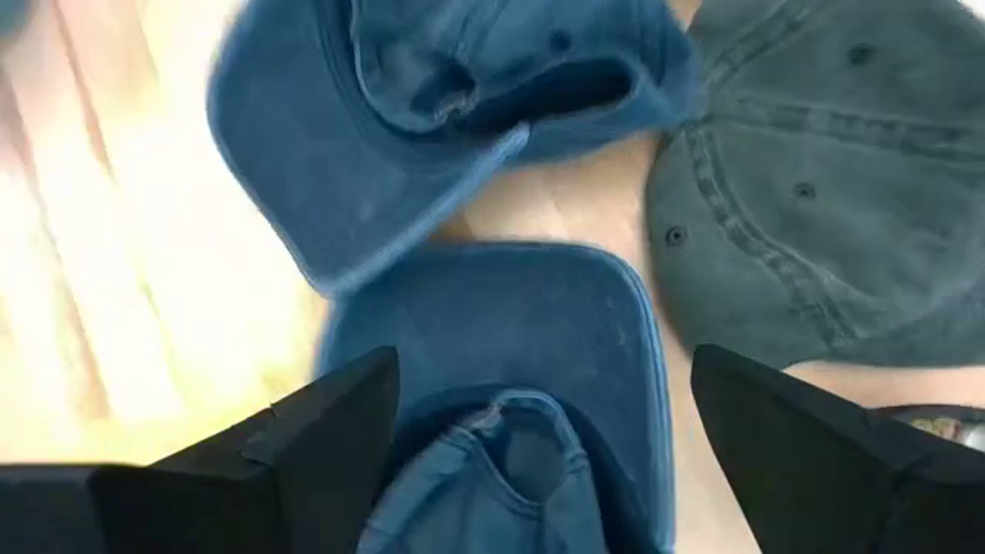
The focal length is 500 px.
jaw tip to the blue hat seen at x=493, y=402 distance (cm) = 13.6
